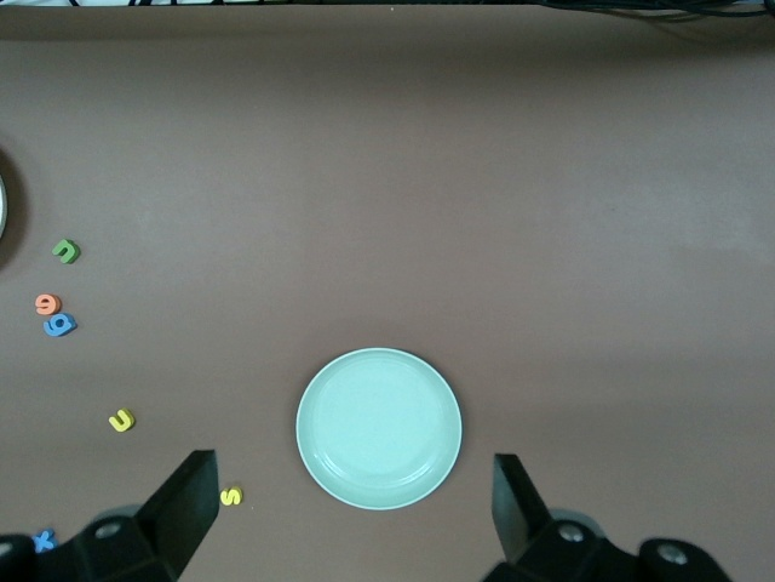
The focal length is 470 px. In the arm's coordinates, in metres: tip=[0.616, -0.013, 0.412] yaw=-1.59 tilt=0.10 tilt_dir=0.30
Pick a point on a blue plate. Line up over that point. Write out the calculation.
Blue plate: at (378, 418)
Where the gripper would land: (389, 333)
Gap right in the image ≈ -0.015 m
Gap up in the image ≈ -0.105 m
Image right, in the arm's axes = (cos(yaw), sin(yaw)) = (cos(-1.59), sin(-1.59)) = (-0.019, -1.000)
Image up, in the arm's axes = (-sin(yaw), cos(yaw)) = (1.000, -0.019)
Move = gap right × image right + gap up × image up = -0.015 × (-0.019, -1.000) + (-0.105) × (1.000, -0.019) = (-0.105, 0.017) m
New position = tip + move = (0.616, -0.013) + (-0.105, 0.017) = (0.511, 0.004) m
Distance to move = √((-0.105)² + 0.017²) = 0.106 m
Lined up already (within 0.02 m)? 0.106 ≥ 0.02, so no
